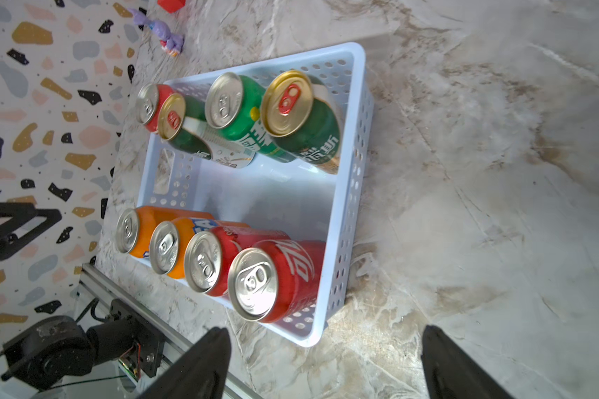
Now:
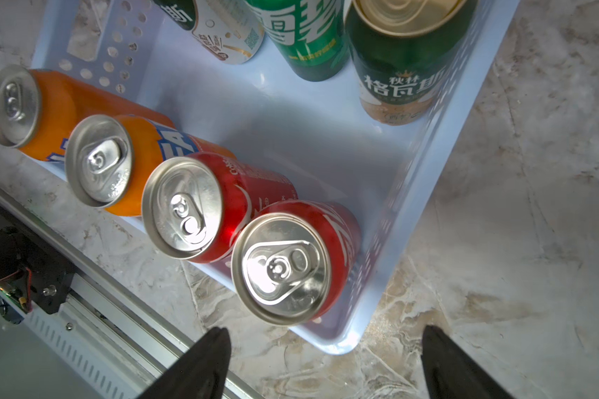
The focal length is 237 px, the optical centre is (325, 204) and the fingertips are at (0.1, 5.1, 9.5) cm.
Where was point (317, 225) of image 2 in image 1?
[267, 250]
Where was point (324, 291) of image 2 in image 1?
[276, 291]
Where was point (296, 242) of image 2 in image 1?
[259, 263]
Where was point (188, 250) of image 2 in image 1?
[208, 287]
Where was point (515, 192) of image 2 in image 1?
[446, 193]
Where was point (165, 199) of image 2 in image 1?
[195, 259]
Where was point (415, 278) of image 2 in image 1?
[391, 286]
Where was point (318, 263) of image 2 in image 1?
[271, 274]
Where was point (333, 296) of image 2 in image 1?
[289, 297]
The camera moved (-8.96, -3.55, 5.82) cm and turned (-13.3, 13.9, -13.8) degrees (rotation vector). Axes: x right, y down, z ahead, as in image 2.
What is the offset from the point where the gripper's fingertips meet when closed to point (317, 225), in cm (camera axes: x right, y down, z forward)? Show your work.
In image 1: (267, 250)
Lens distortion: small
Corrected for the turn = (267, 250) rotated by (13.3, -13.9, 13.8) degrees = (199, 173)
Parallax in x = 199 − 317 = -118 px
Pixels from centre = 199 − 325 = -126 px
Depth = (focal length × move right − pixels from centre × move ahead) ÷ parallax = (237 × (-8.96) − (-126) × 5.82) ÷ (-118) = (-2123.52 − (-733.32)) ÷ (-118) = -1390.2 ÷ (-118) = 11.8 cm
Right of the camera = (x − centre x) × depth ÷ focal length = (317 − 325) × 11.8 ÷ 237 = -0.4 cm
Down from the camera = (y − centre y) × depth ÷ focal length = (225 − 204) × 11.8 ÷ 237 = 1.0 cm
From the fingertips = (right, down, depth) − fingertips = (-0.4, 1.0, 11.8) − (0.1, 5.1, 9.5) = (-0.5, -4.1, 2.3) cm
Between the fingers? no
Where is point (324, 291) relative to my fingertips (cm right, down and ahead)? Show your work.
In image 1: (276, 291)
Lens distortion: small
Corrected for the turn = (276, 291) rotated by (13.3, -13.9, 13.8) degrees = (202, 216)
Parallax in x = 202 − 324 = -122 px
Pixels from centre = 202 − 325 = -123 px
Depth = (focal length × move right − pixels from centre × move ahead) ÷ parallax = (237 × (-8.96) − (-123) × 5.82) ÷ (-122) = (-2123.52 − (-715.86)) ÷ (-122) = -1407.66 ÷ (-122) = 11.5 cm
Right of the camera ≈ -0.1 cm
Down from the camera ≈ 4.0 cm
From the fingertips = (right, down, depth) − fingertips = (-0.1, 4.0, 11.5) − (0.1, 5.1, 9.5) = (-0.2, -1.1, 2.0) cm
Between the fingers? no
